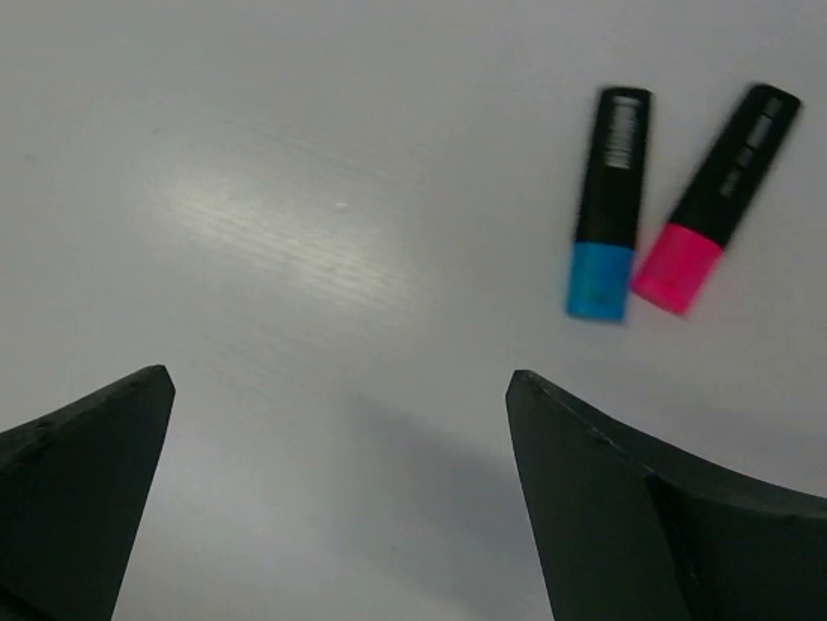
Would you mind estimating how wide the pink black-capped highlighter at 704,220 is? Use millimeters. About 25mm, judging by the image.
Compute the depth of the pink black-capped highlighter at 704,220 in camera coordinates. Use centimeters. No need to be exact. I'd say 25cm.
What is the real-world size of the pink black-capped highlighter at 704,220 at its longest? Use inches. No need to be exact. 4in.
